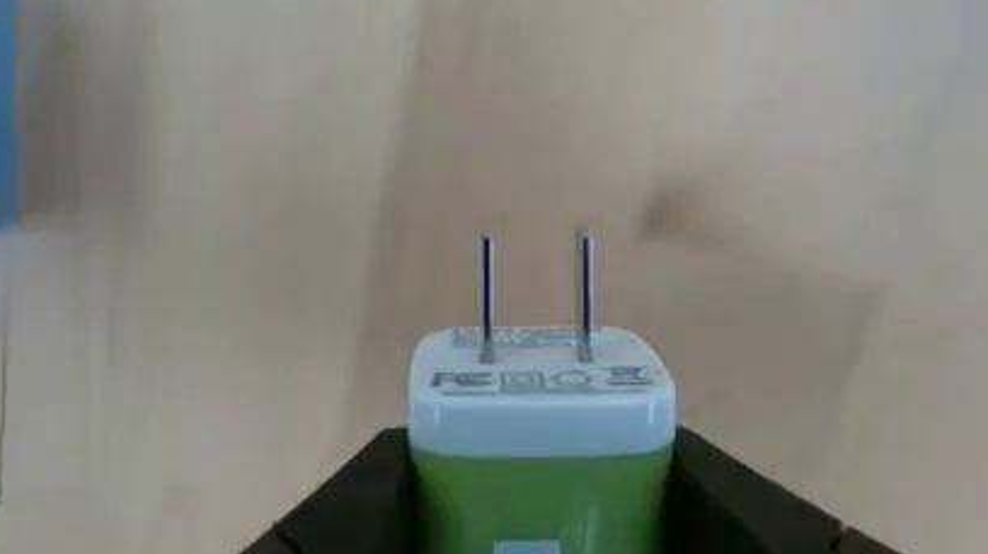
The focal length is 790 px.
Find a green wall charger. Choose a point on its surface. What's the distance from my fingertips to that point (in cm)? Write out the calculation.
Where the fingertips would meet: at (546, 466), depth ~ 10.9 cm
Green wall charger: at (543, 504), depth ~ 8.8 cm
Ahead = object depth - fingertip depth = 8.8 - 10.9 = -2.1 cm
Right of the fingertips ~ -0.2 cm
Down from the fingertips ~ 0.1 cm
Distance = sqrt(ahead**2 + right**2 + down**2) = sqrt((-2.1)**2 + (-0.2)**2 + 0.1**2) = 2.1 cm
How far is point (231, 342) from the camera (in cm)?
15.0
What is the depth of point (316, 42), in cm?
13.6
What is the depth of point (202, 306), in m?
0.149
